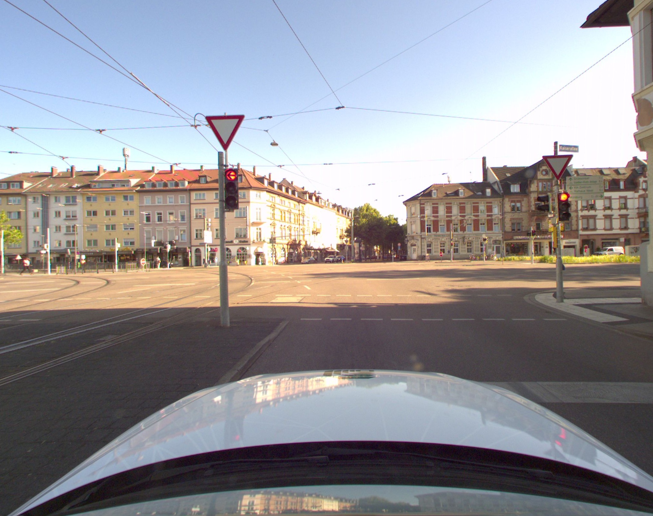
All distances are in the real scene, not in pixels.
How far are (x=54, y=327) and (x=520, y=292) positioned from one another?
1323cm

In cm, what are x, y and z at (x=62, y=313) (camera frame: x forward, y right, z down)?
(862, -687, 141)

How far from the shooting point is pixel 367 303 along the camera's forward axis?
9.11 meters

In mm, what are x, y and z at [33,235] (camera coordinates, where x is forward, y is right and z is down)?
(62100, -54847, -4236)

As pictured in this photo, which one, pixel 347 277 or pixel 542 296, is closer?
pixel 542 296

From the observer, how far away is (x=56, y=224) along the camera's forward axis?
203 ft

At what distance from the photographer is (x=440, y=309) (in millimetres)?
8038

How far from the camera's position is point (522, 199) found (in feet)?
180

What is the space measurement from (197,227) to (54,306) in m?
52.7

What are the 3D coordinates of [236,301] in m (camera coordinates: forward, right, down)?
(9.68, -2.71, 1.30)

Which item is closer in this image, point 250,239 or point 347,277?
point 347,277

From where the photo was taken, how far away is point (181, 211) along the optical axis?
197 ft

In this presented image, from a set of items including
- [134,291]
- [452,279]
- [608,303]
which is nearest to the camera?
[608,303]

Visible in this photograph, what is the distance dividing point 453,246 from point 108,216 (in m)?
63.3

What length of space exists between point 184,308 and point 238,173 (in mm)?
4367

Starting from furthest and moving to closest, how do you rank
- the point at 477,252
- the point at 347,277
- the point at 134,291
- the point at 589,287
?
the point at 477,252 > the point at 347,277 > the point at 134,291 > the point at 589,287

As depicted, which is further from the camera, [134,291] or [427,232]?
[427,232]

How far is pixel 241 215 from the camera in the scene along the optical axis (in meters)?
59.5

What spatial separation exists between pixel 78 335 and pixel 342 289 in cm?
813

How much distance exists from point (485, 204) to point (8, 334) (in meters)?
61.8

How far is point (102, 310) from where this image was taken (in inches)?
348

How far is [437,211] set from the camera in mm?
56119

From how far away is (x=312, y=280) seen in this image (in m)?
16.3
